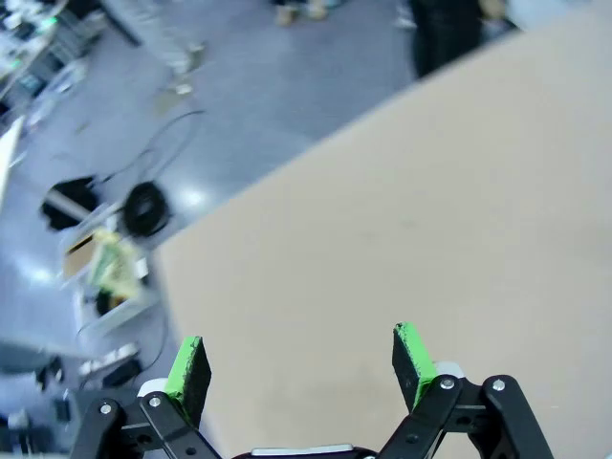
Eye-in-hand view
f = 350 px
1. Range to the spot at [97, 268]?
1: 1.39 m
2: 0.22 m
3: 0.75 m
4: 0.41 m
1
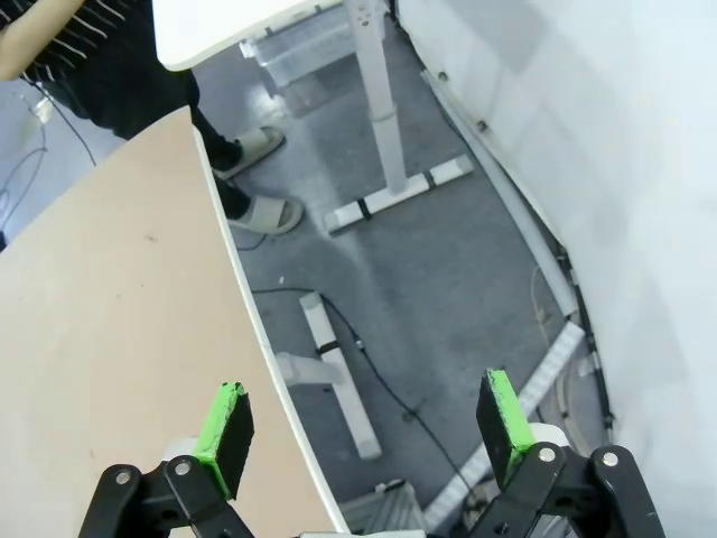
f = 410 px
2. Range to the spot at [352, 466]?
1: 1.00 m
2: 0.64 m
1
